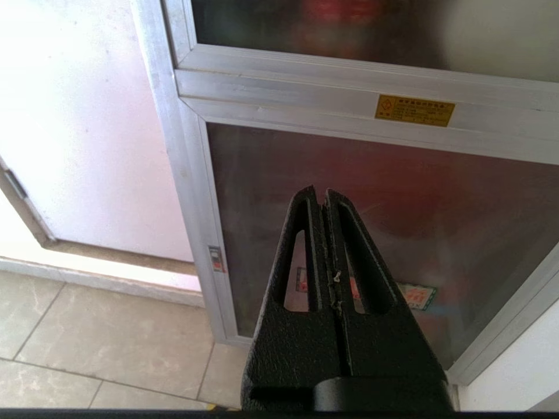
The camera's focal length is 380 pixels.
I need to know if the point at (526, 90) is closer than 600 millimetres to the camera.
yep
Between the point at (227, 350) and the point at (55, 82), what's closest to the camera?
the point at (55, 82)
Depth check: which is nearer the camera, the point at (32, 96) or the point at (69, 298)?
the point at (32, 96)
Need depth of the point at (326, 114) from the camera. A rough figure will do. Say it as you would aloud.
four hundred seventy-nine millimetres
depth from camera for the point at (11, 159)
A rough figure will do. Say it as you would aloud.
nine hundred ninety-three millimetres
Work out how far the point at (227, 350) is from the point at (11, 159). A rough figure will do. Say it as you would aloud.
eight hundred ten millimetres
